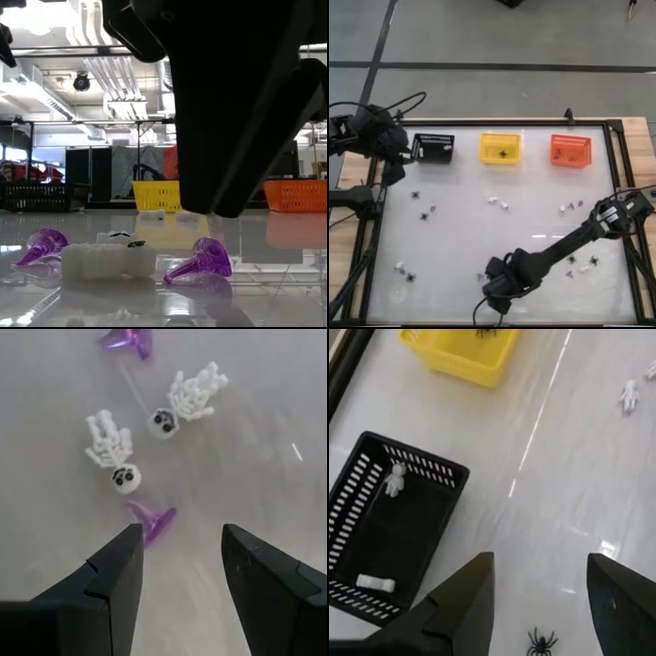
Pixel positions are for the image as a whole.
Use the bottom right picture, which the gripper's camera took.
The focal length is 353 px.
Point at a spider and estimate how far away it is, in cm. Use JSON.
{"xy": [539, 645], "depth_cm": 33.6}
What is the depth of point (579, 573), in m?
0.352
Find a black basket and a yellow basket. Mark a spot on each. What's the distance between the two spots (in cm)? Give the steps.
Black basket: pixel (377, 526), depth ~ 36.3 cm
Yellow basket: pixel (469, 340), depth ~ 41.7 cm
Difference across the image ~ 23.6 cm
Depth difference = 41.7 - 36.3 = 5.4 cm
Distance = sqrt(difference across the image**2 + depth difference**2) = sqrt(23.6**2 + 5.4**2) = 24.2 cm
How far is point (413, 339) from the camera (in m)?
0.375
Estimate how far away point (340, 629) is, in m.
0.345
